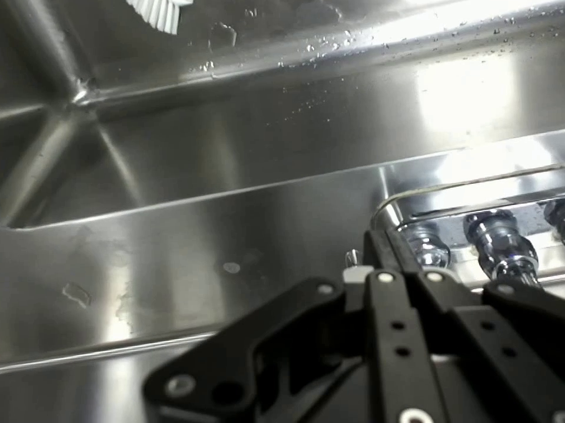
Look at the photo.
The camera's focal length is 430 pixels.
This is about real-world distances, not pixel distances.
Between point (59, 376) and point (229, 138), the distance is 26.4 centimetres.
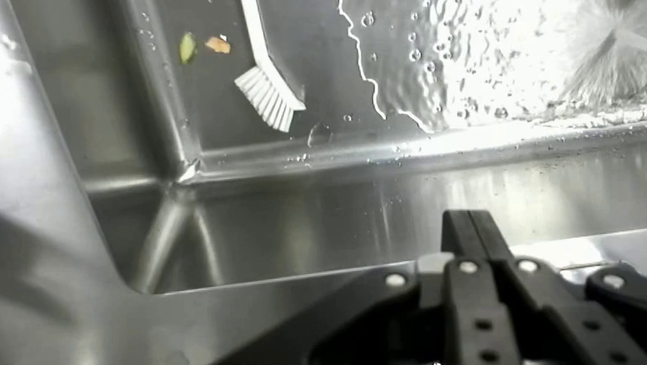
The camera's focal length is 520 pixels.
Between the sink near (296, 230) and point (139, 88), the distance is 17.7 centimetres.
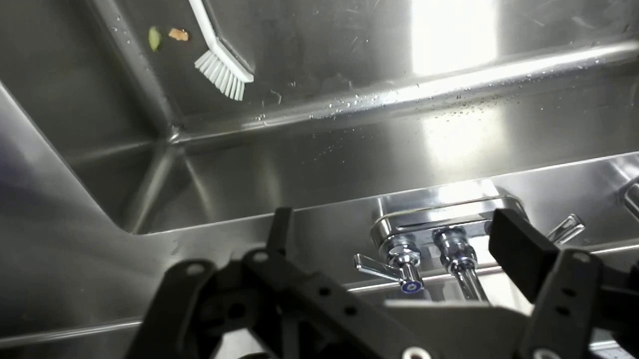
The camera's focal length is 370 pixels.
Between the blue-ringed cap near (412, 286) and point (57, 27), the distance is 38.3 centimetres.
